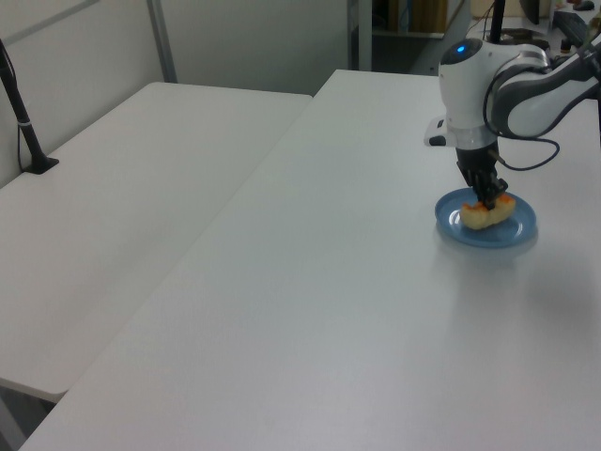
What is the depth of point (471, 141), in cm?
100.2
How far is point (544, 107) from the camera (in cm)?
84.5
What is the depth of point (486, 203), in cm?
113.4
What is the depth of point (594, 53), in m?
0.80
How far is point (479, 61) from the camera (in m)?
0.91
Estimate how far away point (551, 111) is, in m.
0.85
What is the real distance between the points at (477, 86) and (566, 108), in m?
0.14
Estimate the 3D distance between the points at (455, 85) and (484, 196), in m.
0.27
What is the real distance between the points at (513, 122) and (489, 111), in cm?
11.6
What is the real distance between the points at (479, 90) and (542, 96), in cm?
11.9
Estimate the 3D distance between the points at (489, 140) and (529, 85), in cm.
16.9
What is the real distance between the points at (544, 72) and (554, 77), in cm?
4.8
